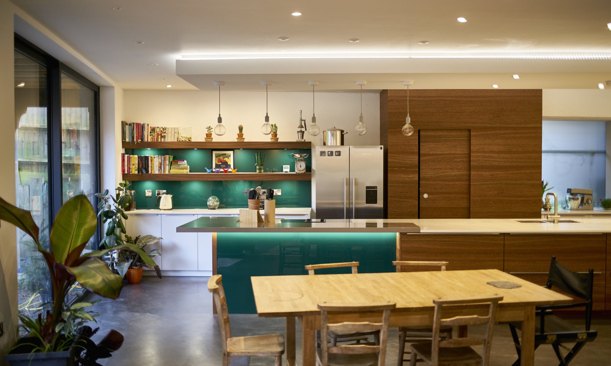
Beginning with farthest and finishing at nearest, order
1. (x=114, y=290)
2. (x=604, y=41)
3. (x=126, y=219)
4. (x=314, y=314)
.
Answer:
1. (x=126, y=219)
2. (x=604, y=41)
3. (x=114, y=290)
4. (x=314, y=314)

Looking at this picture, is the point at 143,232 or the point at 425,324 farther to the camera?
the point at 143,232

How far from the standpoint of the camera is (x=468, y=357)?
2.82m

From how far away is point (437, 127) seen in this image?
6871 mm

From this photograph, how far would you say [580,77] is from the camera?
19.1 feet

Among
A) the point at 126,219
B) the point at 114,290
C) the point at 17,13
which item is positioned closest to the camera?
the point at 114,290

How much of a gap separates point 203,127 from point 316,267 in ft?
16.1

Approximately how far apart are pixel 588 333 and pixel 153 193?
21.0 feet

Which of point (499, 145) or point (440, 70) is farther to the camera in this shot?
point (499, 145)

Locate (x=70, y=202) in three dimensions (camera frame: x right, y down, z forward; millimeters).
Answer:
(-1694, 140, 3508)

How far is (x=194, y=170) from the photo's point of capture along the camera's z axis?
7926mm

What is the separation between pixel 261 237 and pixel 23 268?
2.18m

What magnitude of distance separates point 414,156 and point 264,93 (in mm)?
2617

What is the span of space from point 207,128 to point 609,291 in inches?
225

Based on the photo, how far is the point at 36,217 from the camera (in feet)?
15.4

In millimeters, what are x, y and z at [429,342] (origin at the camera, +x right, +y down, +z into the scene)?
(764, 990, 3012)

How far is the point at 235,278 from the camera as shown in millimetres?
5113

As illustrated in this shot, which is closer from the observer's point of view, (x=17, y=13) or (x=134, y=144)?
(x=17, y=13)

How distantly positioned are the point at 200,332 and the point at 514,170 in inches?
190

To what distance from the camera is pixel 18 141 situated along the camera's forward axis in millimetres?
4281

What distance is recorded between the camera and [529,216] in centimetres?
692

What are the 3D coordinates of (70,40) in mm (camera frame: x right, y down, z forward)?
(-2328, -1416, 4820)

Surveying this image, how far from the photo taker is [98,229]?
6941 millimetres
